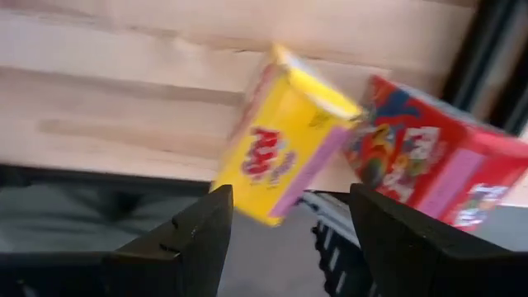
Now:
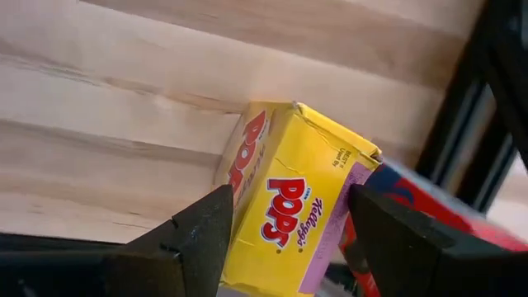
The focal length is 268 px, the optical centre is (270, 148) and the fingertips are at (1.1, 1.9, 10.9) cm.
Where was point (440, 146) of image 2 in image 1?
[465, 67]
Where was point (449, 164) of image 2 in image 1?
[475, 84]
